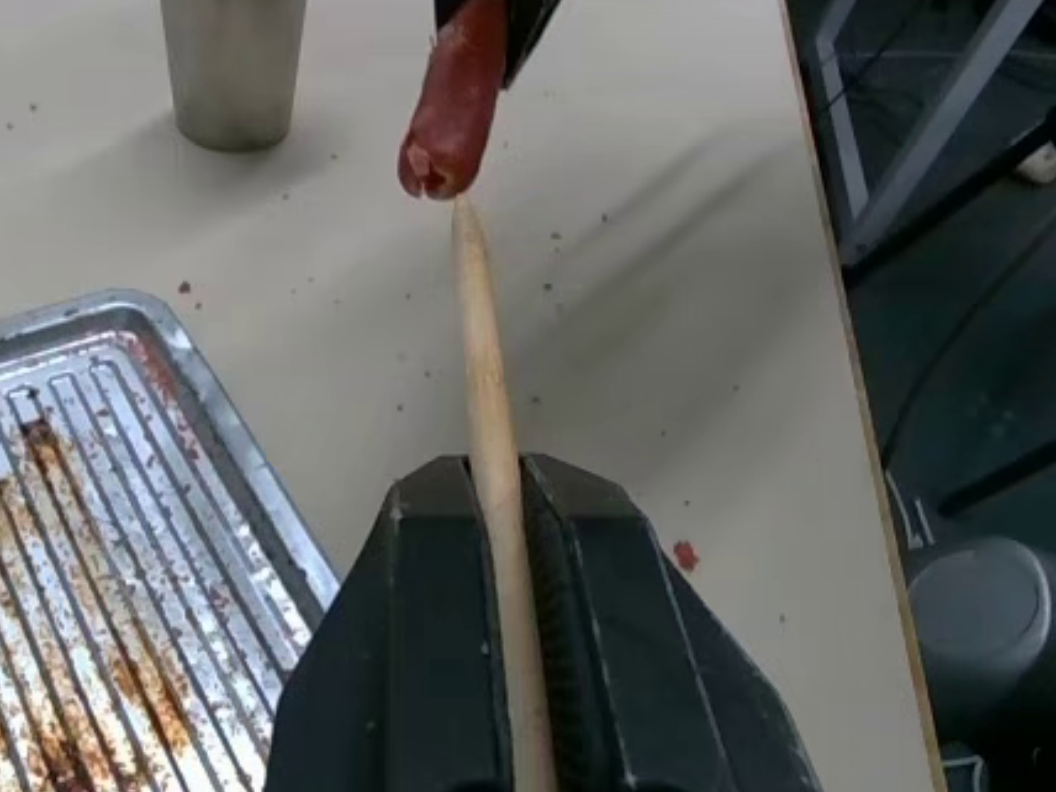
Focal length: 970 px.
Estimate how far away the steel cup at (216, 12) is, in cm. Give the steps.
Physical span ≈ 5.1 cm
Edge pixels: (161, 12), (304, 12)
Apparent span = 304 - 161 = 143 px
Distance = focal length × physical span / apparent span = 970 × 5.1 / 143 = 34.6 cm
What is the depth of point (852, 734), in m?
0.26
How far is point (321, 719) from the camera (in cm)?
6.5
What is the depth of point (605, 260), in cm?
37.3
